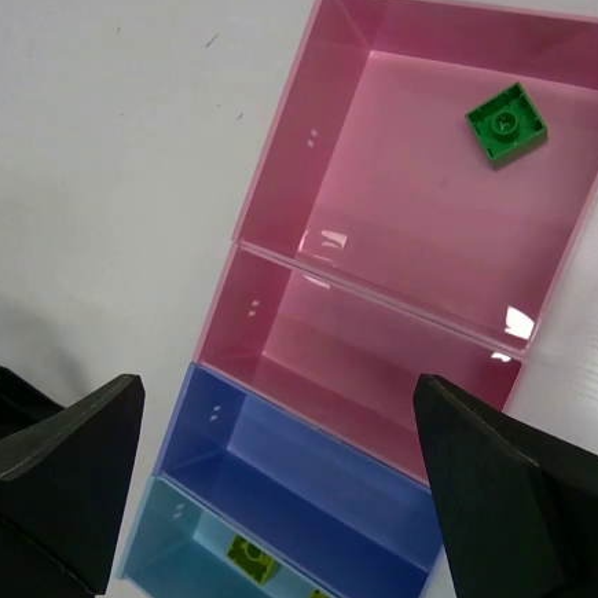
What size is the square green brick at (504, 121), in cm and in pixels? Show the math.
Physical size ≈ 3.5 cm
Edge pixels: (491, 99), (523, 152)
Apparent size = √((523 - 491)² + (152 - 99)²) = 62 px
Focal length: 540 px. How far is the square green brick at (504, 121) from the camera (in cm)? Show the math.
Depth = focal length · physical size / apparent size = 540 · 3.5 / 62 = 30.5 cm
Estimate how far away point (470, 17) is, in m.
0.268
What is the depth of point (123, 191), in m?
0.443
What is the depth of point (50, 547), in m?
0.090
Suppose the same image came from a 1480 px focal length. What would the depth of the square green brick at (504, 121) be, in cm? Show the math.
Depth = focal length · physical size / apparent size = 1480 · 3.5 / 62 = 83.5 cm
